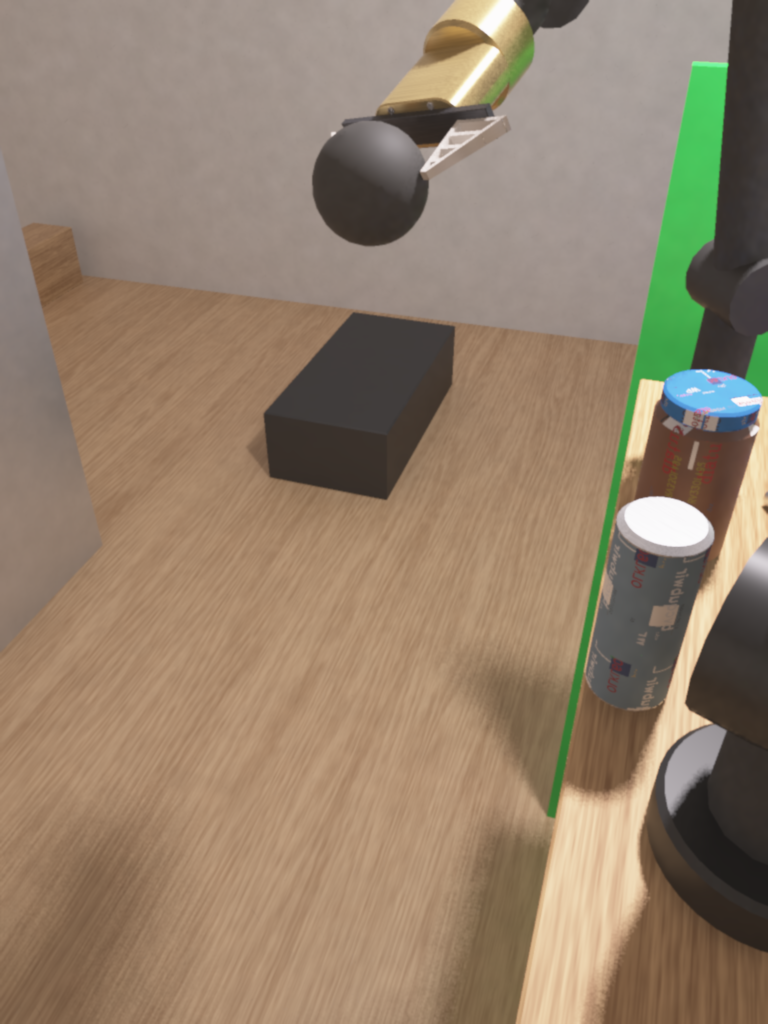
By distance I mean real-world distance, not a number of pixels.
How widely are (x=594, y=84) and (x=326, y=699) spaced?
6.764 ft

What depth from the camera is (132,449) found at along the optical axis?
8.187ft

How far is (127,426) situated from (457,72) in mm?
2221

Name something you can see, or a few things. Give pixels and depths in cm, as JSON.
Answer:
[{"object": "jar", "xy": [701, 445], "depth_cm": 58.0}, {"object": "ball", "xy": [369, 183], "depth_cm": 50.3}]

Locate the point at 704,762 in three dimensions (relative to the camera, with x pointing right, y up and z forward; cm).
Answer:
(17.5, -13.7, 46.4)

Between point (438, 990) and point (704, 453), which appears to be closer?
point (704, 453)

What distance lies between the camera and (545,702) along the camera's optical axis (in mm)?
1729

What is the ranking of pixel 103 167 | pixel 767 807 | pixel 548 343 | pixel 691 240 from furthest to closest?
pixel 103 167 → pixel 548 343 → pixel 691 240 → pixel 767 807

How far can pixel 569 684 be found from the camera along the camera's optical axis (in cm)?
176.7

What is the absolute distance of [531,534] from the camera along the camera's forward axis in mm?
2171

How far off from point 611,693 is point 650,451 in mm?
187

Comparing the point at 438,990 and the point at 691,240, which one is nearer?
the point at 691,240

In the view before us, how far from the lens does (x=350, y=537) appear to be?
7.092 ft

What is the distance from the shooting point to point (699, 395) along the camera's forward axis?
587 mm

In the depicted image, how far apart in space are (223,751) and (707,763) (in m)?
1.307

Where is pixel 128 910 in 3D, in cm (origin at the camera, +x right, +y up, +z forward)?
(-41.6, -64.9, 138.2)

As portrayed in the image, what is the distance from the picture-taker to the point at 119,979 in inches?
50.99

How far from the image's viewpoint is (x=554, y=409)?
2.680 metres
